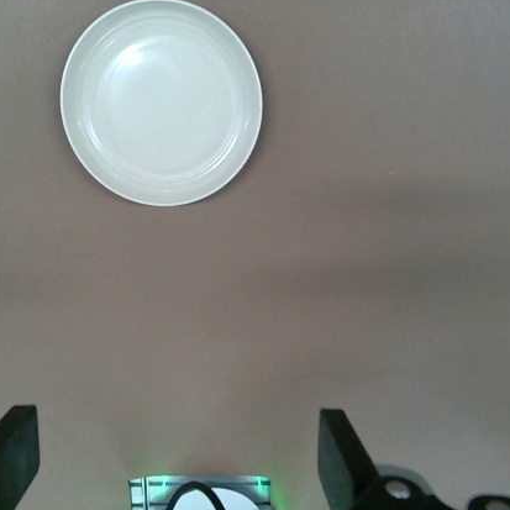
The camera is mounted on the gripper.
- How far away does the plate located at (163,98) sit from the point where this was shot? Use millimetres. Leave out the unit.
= 485
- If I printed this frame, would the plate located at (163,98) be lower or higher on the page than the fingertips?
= higher
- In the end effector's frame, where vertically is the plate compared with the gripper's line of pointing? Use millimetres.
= 171 up
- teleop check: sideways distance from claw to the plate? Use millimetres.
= 37 left
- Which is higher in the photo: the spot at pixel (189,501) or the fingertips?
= the fingertips
